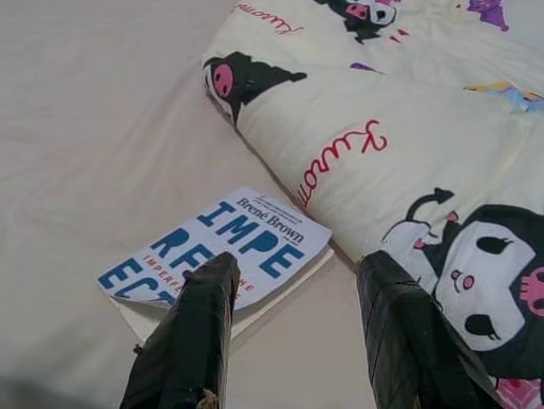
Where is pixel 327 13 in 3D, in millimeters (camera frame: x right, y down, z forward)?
(95, -328, 756)

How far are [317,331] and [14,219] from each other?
0.358 m

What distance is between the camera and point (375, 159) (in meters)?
0.426

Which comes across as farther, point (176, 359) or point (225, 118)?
point (225, 118)

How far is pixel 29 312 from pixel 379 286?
413 mm

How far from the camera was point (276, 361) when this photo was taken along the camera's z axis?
1.246ft

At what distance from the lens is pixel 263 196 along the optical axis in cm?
50.4

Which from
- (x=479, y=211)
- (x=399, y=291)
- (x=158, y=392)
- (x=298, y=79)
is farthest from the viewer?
(x=298, y=79)

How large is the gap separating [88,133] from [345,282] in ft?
1.317

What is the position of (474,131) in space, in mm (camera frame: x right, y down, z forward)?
(203, -73, 445)

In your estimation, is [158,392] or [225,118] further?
[225,118]

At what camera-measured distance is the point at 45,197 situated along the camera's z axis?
1.651 feet

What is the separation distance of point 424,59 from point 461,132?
28.6 centimetres

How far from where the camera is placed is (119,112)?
62.3 centimetres

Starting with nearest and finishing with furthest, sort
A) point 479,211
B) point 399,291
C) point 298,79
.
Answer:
point 399,291
point 479,211
point 298,79

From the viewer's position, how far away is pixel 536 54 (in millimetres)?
691

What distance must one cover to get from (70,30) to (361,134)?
642 mm

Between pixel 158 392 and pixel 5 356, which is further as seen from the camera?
pixel 5 356

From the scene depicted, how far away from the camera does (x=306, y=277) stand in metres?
0.438

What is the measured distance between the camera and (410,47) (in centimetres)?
71.2

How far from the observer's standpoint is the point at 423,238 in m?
0.372

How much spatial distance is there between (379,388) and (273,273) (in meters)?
0.325

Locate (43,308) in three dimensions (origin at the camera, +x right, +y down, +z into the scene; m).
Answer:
(-0.221, 0.100, 0.406)
